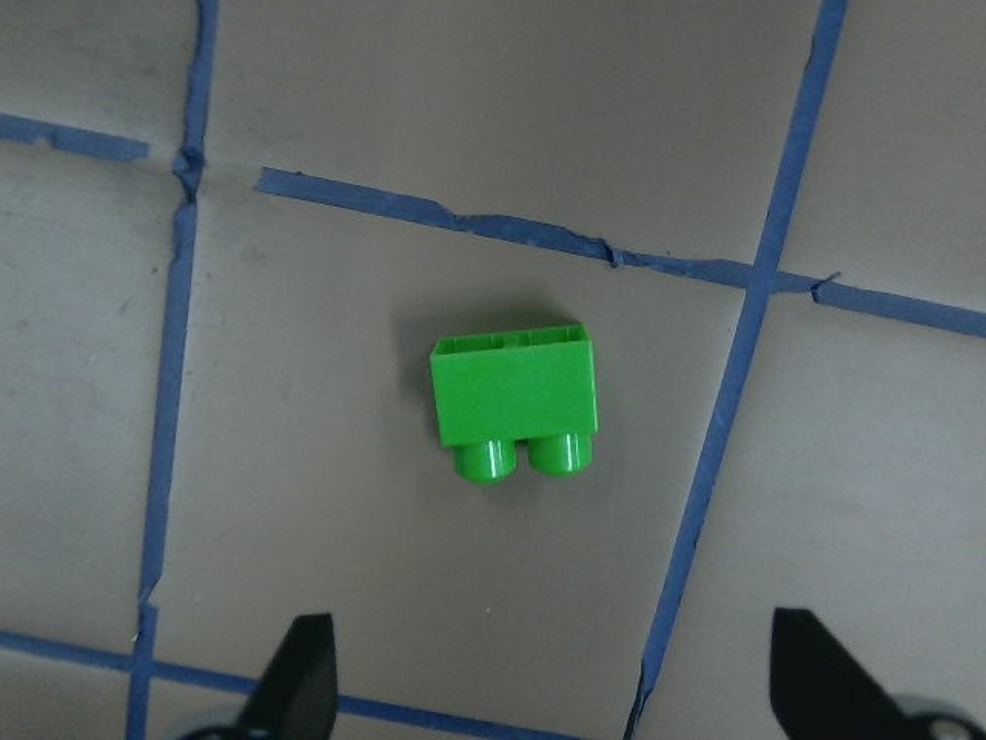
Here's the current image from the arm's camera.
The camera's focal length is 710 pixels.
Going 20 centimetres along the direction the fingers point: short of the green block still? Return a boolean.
False
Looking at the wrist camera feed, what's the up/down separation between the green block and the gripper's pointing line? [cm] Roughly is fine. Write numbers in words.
Four centimetres up.
